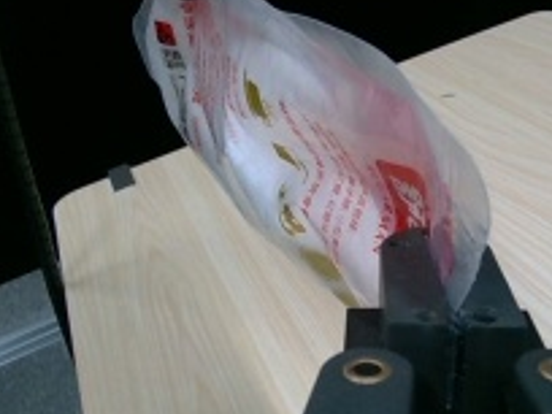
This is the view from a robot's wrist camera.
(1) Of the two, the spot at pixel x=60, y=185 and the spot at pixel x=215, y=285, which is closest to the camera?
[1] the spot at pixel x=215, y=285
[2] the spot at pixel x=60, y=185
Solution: 1
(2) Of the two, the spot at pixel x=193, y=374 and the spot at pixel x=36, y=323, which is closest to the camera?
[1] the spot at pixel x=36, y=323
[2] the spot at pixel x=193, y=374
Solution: 2
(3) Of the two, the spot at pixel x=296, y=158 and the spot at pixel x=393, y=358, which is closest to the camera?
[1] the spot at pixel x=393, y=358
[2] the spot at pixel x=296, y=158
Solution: 1
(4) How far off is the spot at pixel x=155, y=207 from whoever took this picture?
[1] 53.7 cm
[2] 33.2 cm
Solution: 1
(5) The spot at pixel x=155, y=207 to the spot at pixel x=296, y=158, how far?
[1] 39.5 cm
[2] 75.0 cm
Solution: 1
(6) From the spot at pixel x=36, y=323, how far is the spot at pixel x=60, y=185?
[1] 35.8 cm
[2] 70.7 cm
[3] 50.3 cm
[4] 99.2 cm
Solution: 1
